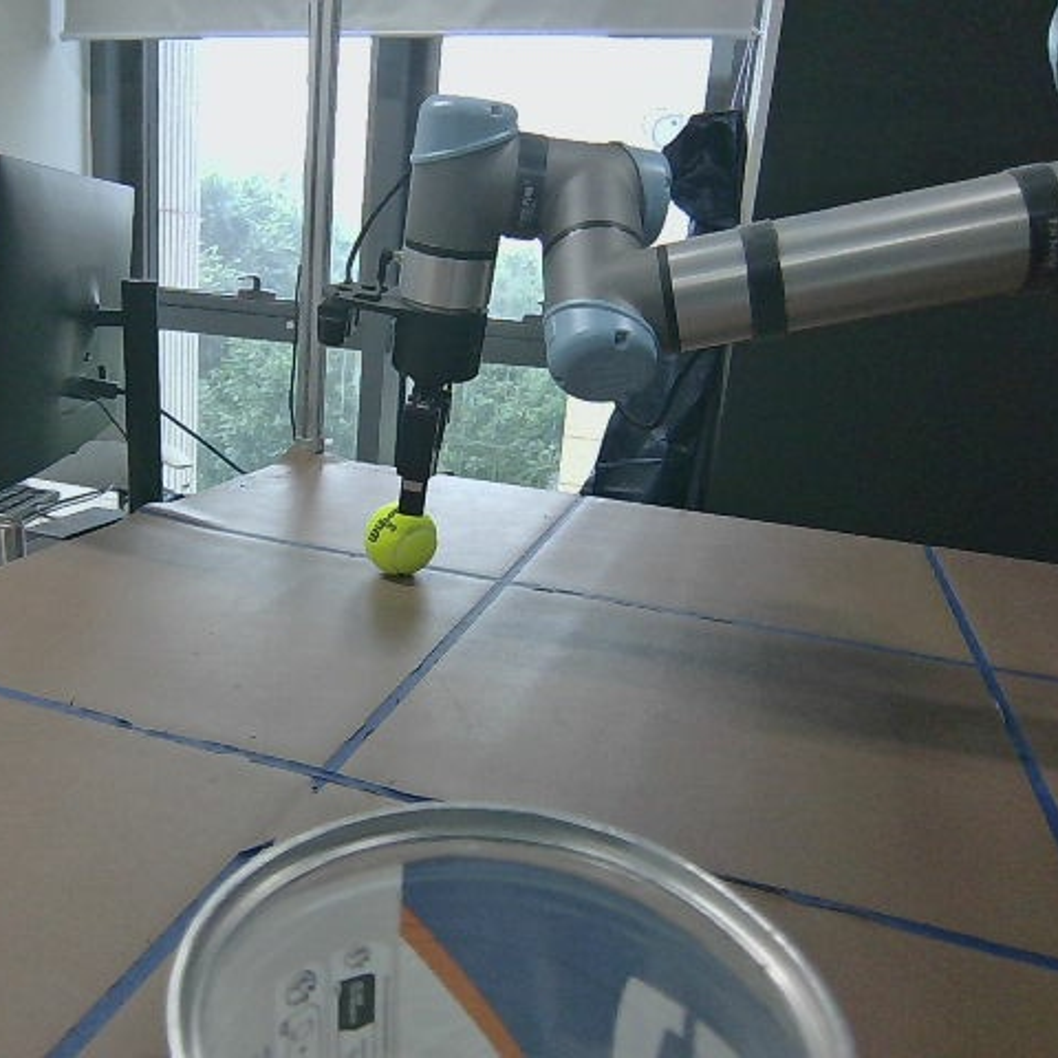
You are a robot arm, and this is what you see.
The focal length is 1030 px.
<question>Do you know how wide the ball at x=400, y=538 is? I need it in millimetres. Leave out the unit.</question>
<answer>64</answer>
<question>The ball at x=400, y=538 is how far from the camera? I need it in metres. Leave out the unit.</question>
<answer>0.916</answer>
